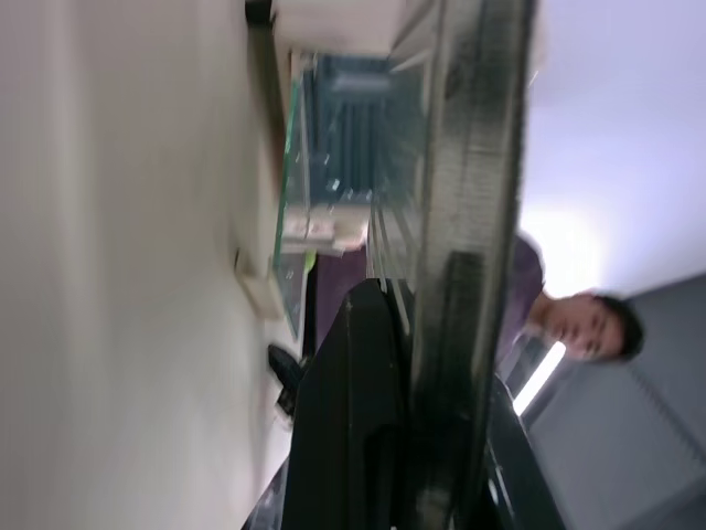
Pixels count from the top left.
The z-distance from the camera to the surface at (513, 419) is 3 inches.
